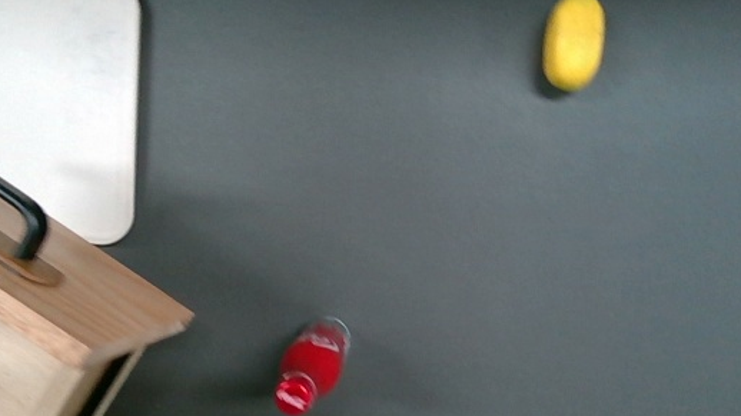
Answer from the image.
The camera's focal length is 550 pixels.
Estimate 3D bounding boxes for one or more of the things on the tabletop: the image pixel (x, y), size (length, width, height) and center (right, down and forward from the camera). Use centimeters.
1. red soda bottle: [313, 362], [5.1, 4.0, 18.4], [-4.8, 13.2, 48.7] cm

